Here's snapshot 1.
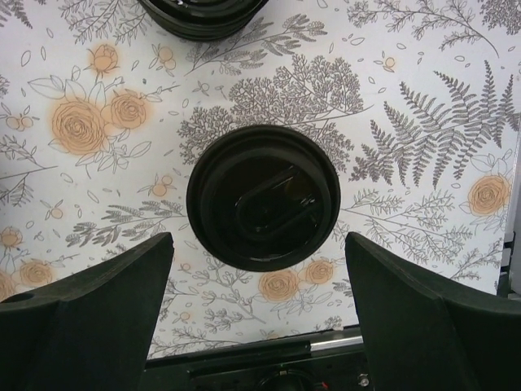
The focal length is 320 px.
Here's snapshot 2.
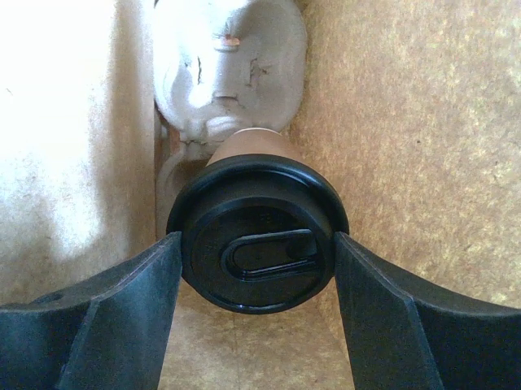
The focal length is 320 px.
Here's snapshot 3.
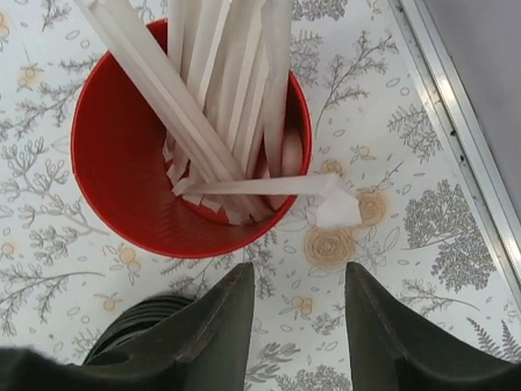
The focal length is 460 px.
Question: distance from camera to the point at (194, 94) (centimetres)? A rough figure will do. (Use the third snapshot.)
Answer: 21 centimeters

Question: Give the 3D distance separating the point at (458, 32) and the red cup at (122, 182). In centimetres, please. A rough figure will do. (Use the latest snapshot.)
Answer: 27 centimeters

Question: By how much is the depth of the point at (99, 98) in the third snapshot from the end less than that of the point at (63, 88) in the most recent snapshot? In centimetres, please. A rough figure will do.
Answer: 12 centimeters

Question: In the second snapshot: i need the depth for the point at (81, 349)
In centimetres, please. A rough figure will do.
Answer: 3 centimeters

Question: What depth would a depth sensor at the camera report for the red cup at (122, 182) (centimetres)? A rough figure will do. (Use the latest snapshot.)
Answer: 24 centimeters

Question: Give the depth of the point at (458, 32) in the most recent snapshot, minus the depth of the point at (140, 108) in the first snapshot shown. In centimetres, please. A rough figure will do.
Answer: 9 centimeters

